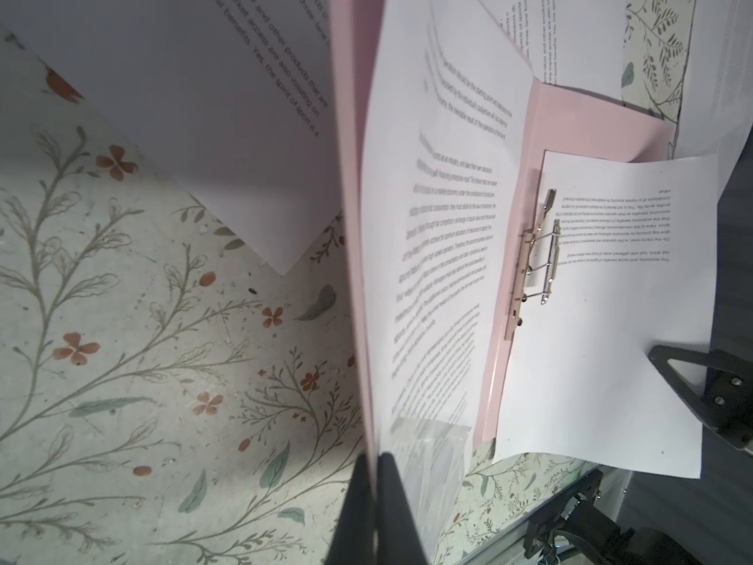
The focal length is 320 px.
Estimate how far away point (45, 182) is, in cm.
12.1
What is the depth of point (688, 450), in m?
0.323
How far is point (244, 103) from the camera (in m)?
0.147
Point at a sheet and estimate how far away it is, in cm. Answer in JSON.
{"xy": [588, 404], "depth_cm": 34.7}
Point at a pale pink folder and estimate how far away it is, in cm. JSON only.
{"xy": [575, 123], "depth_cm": 27.7}
